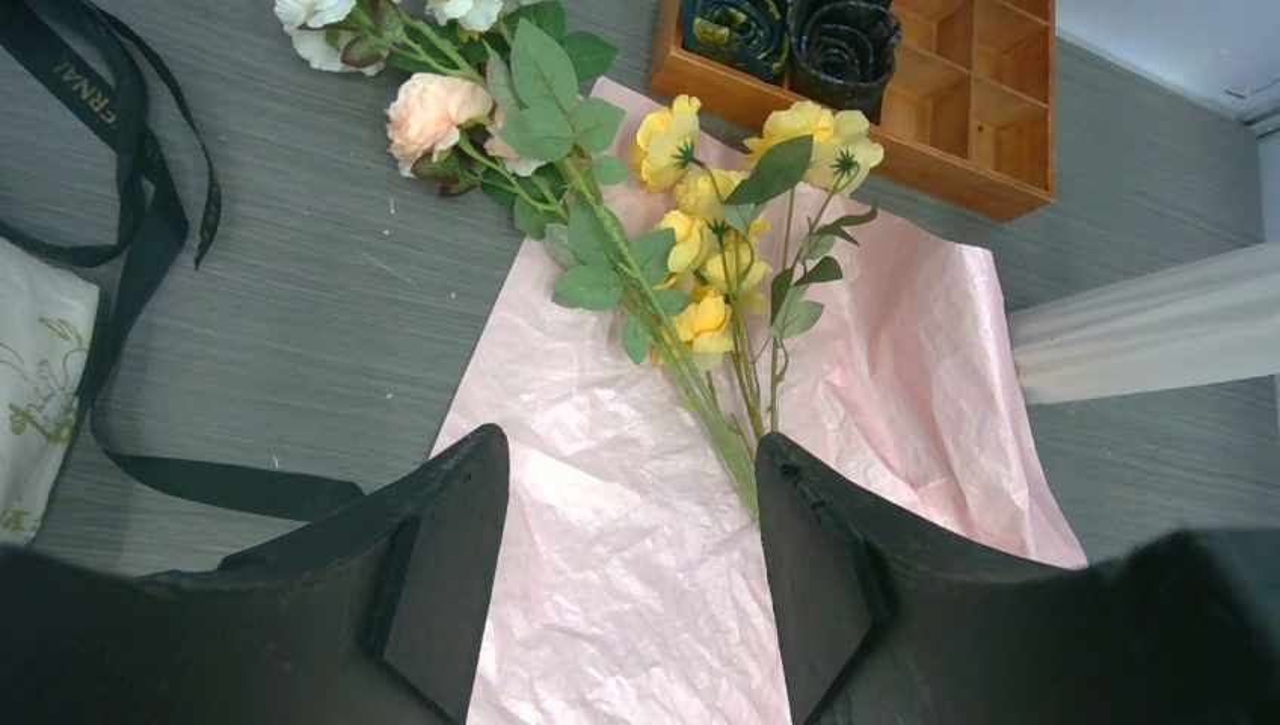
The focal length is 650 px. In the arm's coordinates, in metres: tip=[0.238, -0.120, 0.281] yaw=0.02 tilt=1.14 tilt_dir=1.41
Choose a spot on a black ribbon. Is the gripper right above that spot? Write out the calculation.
Black ribbon: pixel (281, 494)
Where the gripper would land: (478, 491)
Offset right in the image ≈ -0.106 m
Offset up in the image ≈ -0.003 m
Image right, in the arm's axes = (cos(yaw), sin(yaw)) = (cos(0.02), sin(0.02)) = (1.000, 0.020)
Image up, in the arm's axes = (-sin(yaw), cos(yaw)) = (-0.020, 1.000)
Move = offset right * image right + offset up * image up = -0.106 * (1.000, 0.020) + (-0.003) * (-0.020, 1.000) = (-0.106, -0.005) m
Goal = tip + move = (0.238, -0.120) + (-0.106, -0.005) = (0.132, -0.125) m
Distance to move = sqrt((-0.106)^2 + (-0.005)^2) = 0.106 m
Lined up (within 0.02 m)? 0.106 >= 0.02, so no
